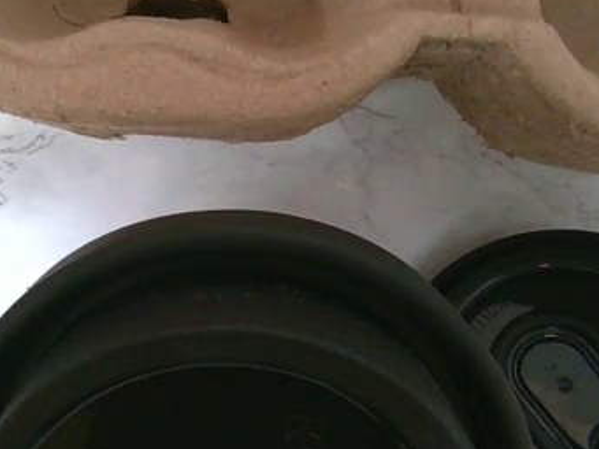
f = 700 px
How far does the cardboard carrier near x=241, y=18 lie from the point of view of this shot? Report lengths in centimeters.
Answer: Measured from the camera, the cardboard carrier near x=241, y=18 is 16.1 cm away.
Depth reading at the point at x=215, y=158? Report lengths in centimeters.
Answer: The camera is separated from the point at x=215, y=158 by 20.4 cm.
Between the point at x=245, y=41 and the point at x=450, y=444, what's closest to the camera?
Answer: Comparing the point at x=245, y=41 with the point at x=450, y=444, the nearer to the camera is the point at x=450, y=444.
